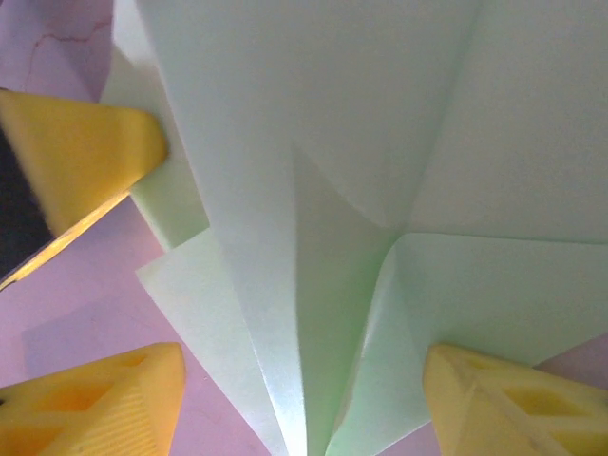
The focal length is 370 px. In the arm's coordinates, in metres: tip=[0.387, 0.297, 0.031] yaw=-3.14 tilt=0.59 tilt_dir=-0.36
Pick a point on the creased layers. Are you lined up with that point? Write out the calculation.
Creased layers: pixel (313, 247)
Going straight down, the gripper lands at: (332, 336)
Error right in the image ≈ -0.006 m
Error up in the image ≈ 0.026 m
Image right, in the arm's axes = (cos(yaw), sin(yaw)) = (cos(-3.14), sin(-3.14)) = (-1.000, -0.002)
Image up, in the arm's axes = (-sin(yaw), cos(yaw)) = (0.002, -1.000)
Move = error right × image right + error up × image up = -0.006 × (-1.000, -0.002) + 0.026 × (0.002, -1.000) = (0.006, -0.026) m
New position = tip + move = (0.387, 0.297) + (0.006, -0.026) = (0.393, 0.271) m
Distance to move = √(0.006² + (-0.026)²) = 0.027 m
Lined up (within 0.02 m)? 0.027 ≥ 0.02, so no
